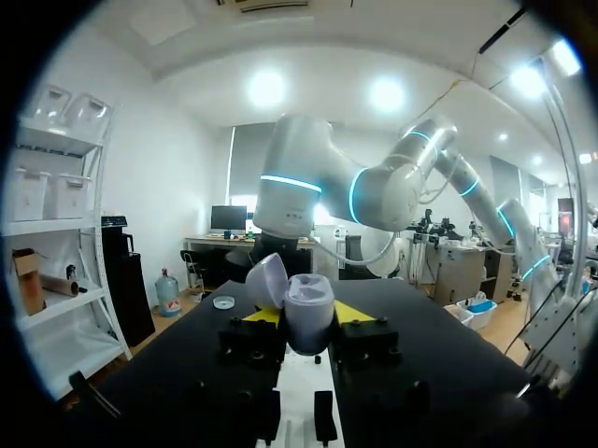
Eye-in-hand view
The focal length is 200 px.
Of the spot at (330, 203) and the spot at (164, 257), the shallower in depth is the spot at (330, 203).
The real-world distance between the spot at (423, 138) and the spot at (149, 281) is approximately 2.32m.
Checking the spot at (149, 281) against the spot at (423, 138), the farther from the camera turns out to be the spot at (149, 281).
